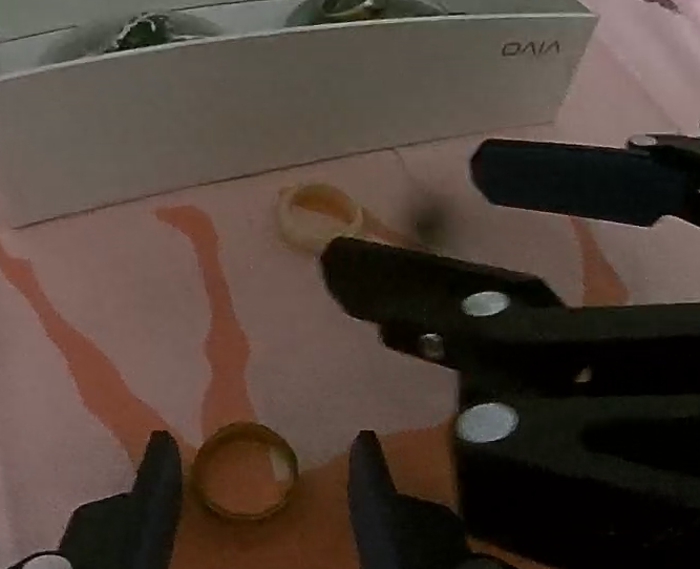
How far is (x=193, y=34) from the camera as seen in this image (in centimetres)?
20.1

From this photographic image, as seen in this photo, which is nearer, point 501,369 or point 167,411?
point 501,369

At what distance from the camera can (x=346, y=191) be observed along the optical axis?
0.589ft

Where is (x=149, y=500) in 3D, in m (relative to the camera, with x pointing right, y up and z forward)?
(-0.030, -0.033, 0.090)

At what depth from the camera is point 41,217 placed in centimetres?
15.1

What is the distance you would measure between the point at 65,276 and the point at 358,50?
9.2cm

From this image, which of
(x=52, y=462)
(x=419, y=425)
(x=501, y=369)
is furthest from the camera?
(x=419, y=425)

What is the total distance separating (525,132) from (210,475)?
154mm

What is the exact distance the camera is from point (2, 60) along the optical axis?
18.7 cm

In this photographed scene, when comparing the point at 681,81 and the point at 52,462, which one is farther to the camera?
the point at 681,81

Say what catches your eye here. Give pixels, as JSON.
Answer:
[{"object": "gold ring", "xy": [246, 472]}]

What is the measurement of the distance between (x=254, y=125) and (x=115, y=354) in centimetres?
6.7

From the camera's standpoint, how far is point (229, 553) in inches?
4.58

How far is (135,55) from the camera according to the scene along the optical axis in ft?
0.42

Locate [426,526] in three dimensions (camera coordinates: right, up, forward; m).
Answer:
(0.011, -0.034, 0.086)

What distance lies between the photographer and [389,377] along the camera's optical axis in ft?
0.48

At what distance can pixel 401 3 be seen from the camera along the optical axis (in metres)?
0.23
